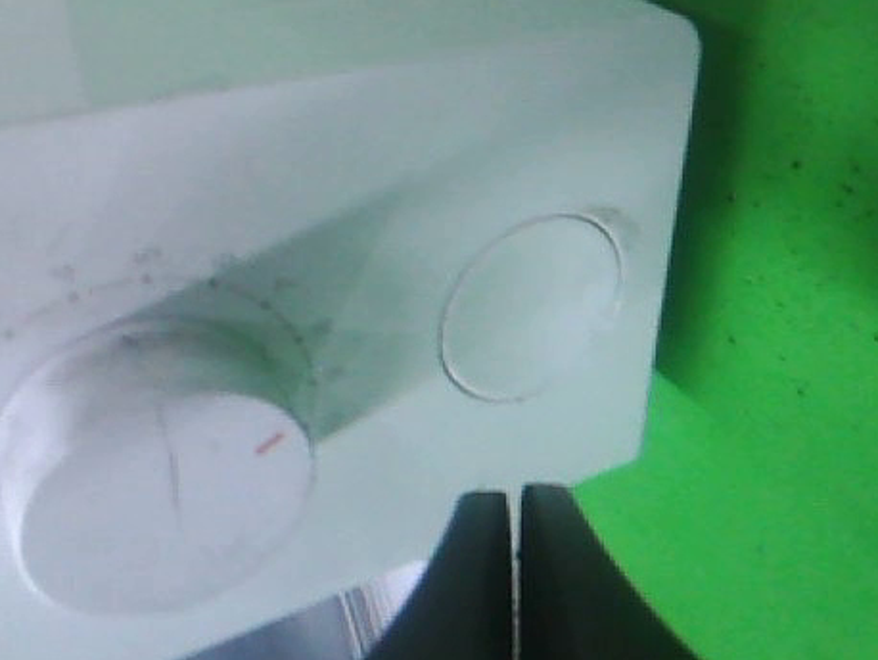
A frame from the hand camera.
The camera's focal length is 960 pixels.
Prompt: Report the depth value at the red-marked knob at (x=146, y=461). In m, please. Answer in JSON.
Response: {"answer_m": 0.112}

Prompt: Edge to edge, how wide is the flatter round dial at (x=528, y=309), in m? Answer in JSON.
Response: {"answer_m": 0.033}

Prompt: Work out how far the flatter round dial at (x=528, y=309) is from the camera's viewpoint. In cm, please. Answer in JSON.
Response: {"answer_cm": 14.8}

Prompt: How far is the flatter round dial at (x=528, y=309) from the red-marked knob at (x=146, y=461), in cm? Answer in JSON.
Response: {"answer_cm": 6.1}

